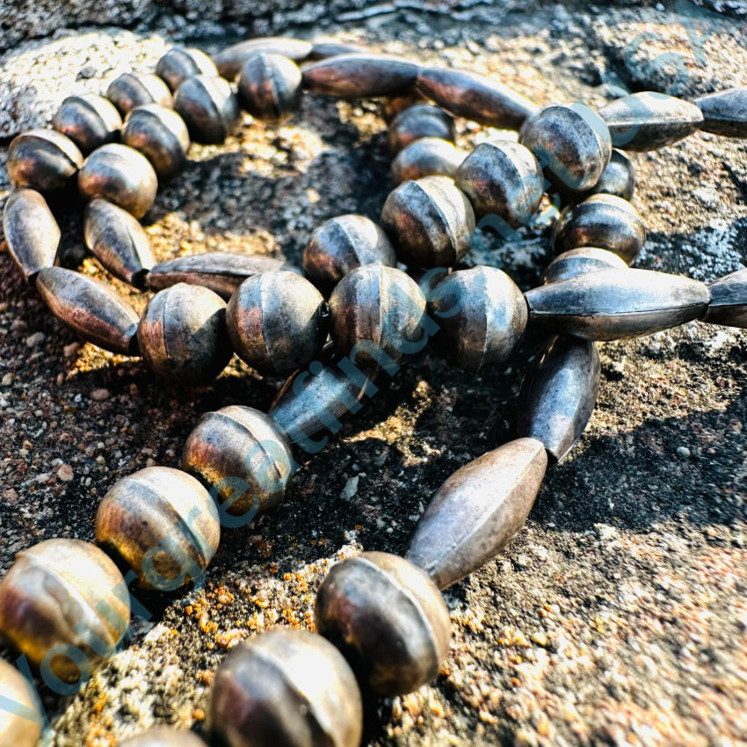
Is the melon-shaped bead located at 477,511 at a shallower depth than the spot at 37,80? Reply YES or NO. YES
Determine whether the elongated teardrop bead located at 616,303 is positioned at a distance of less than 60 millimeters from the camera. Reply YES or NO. NO
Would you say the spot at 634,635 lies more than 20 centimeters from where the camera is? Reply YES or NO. NO
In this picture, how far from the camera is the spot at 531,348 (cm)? ~9.4 centimeters
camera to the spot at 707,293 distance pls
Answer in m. ~0.085 meters
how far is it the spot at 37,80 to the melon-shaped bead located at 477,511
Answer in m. ~0.069 meters
